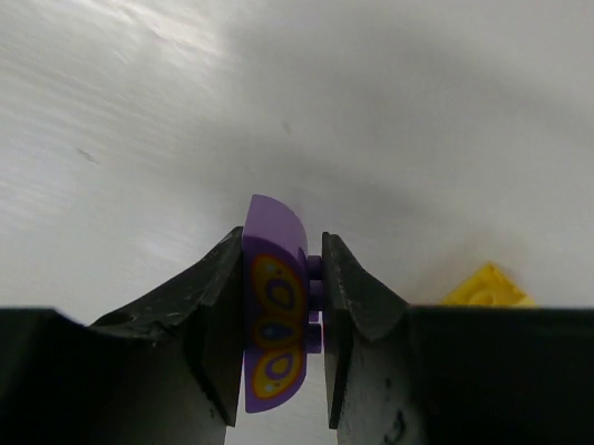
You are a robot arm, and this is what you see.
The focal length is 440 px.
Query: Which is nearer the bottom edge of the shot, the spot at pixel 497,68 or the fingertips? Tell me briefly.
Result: The fingertips are closer to the bottom edge than the spot at pixel 497,68.
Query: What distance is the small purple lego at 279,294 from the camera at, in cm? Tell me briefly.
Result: 12.5 centimeters, roughly.
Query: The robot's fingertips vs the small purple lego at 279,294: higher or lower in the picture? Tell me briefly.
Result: In the picture, the robot's fingertips appear higher than the small purple lego at 279,294.
